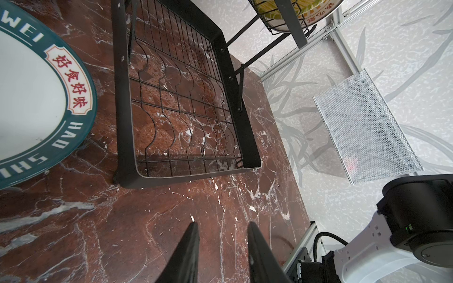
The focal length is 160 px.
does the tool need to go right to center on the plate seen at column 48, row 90 no
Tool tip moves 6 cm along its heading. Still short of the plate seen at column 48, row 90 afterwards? yes
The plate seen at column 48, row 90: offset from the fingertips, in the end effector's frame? left by 20.6 cm, up by 5.4 cm, forward by 12.7 cm
